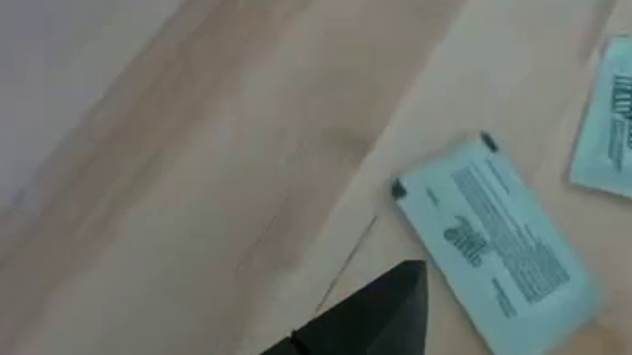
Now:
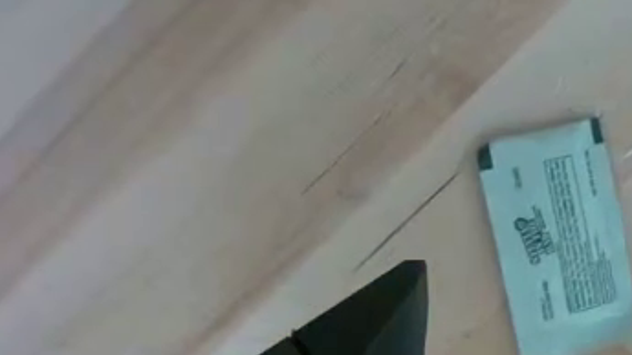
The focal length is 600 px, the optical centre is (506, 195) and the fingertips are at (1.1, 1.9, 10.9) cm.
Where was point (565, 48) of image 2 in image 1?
[439, 92]
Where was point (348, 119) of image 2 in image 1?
[265, 197]
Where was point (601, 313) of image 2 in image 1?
[560, 295]
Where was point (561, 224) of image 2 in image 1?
[488, 224]
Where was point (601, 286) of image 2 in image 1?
[549, 269]
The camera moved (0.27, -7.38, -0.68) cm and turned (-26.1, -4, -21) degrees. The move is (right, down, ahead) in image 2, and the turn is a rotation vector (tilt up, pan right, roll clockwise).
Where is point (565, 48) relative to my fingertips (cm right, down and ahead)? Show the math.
Same point in image 1: (439, 92)
Lens distortion: small
Without the rotation = (439, 92) rotated by (26.1, 4, 21) degrees = (579, -245)
Disparity in y = -245 − 48 = -293 px
Pixels from centre = -245 − 195 = -440 px
Depth = (focal length × move down − pixels from centre × move ahead) ÷ disparity = (600 × (-7.38) − (-440) × (-0.68)) ÷ (-293) = (-4428 − 299.2) ÷ (-293) = -4727.2 ÷ (-293) = 16.1 cm
Right of the camera = (x − centre x) × depth ÷ focal length = (565 − 506) × 16.1 ÷ 600 = 1.6 cm
Down from the camera = (y − centre y) × depth ÷ focal length = (48 − 195) × 16.1 ÷ 600 = -3.9 cm
Offset = (right, down, depth) − fingertips = (1.6, -3.9, 16.1) − (1.1, 1.9, 10.9) = (0.5, -5.8, 5.2) cm
Would the fingertips close on that exact spot? no
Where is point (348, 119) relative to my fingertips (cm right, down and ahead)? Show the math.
Same point in image 1: (265, 197)
Lens distortion: small
Without the rotation = (265, 197) rotated by (26.1, 4, 21) degrees = (352, -181)
Disparity in y = -181 − 119 = -300 px
Pixels from centre = -181 − 195 = -376 px
Depth = (focal length × move down − pixels from centre × move ahead) ÷ disparity = (600 × (-7.38) − (-376) × (-0.68)) ÷ (-300) = (-4428 − 255.68) ÷ (-300) = -4683.68 ÷ (-300) = 15.6 cm
Right of the camera = (x − centre x) × depth ÷ focal length = (348 − 506) × 15.6 ÷ 600 = -4.1 cm
Down from the camera = (y − centre y) × depth ÷ focal length = (119 − 195) × 15.6 ÷ 600 = -2.0 cm
Offset = (right, down, depth) − fingertips = (-4.1, -2.0, 15.6) − (1.1, 1.9, 10.9) = (-5.2, -3.9, 4.7) cm
Would the fingertips close on that exact spot? no
